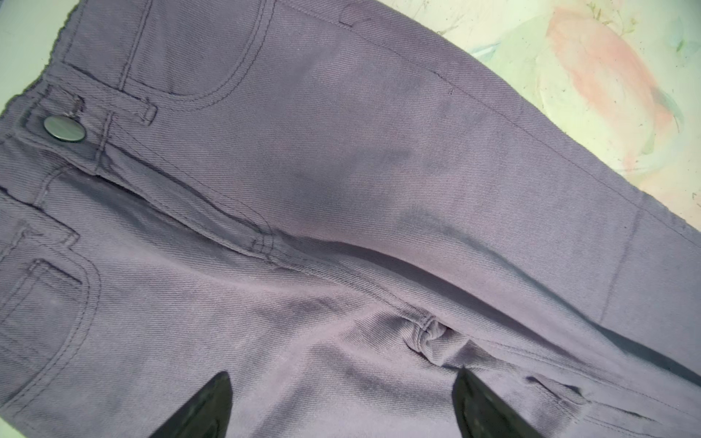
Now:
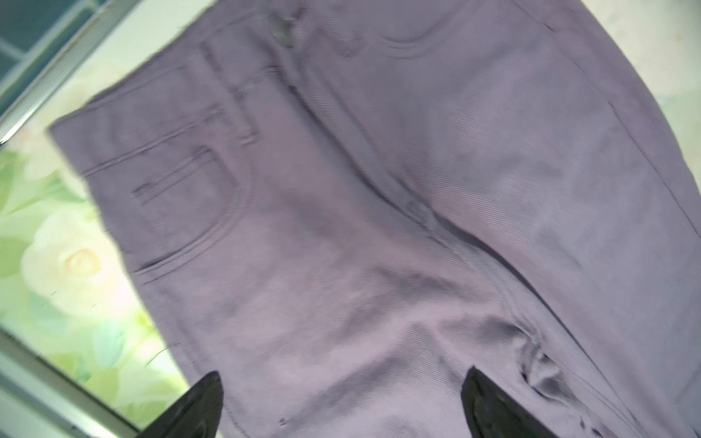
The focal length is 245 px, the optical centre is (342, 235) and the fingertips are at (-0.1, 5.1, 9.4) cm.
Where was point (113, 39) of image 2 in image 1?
out of view
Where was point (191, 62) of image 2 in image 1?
out of view
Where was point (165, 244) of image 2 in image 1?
[26, 368]
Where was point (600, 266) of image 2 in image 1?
[480, 223]
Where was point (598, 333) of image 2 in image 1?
[491, 290]
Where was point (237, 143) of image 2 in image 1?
[62, 247]
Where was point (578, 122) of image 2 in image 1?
[409, 99]
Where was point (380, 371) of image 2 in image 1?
[291, 405]
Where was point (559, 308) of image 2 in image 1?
[451, 278]
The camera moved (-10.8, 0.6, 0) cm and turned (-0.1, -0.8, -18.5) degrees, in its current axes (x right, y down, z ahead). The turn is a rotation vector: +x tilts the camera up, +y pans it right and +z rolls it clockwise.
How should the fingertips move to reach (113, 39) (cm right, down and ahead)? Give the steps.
Match in image 1: out of view, so can't triangulate
Depth ≈ 16.1 cm
Right of the camera ≈ -15.0 cm
Down from the camera ≈ -12.1 cm
From the fingertips = (right, down, depth) − fingertips = (-15.0, -12.1, 16.1) − (-0.1, 5.1, 9.4) = (-14.9, -17.2, 6.7) cm
Would the fingertips close on that exact spot? no
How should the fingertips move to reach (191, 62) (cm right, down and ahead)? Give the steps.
Match in image 1: out of view, so can't triangulate
Depth ≈ 16.7 cm
Right of the camera ≈ -10.2 cm
Down from the camera ≈ -11.0 cm
From the fingertips = (right, down, depth) − fingertips = (-10.2, -11.0, 16.7) − (-0.1, 5.1, 9.4) = (-10.1, -16.1, 7.3) cm
Would the fingertips close on that exact spot? no
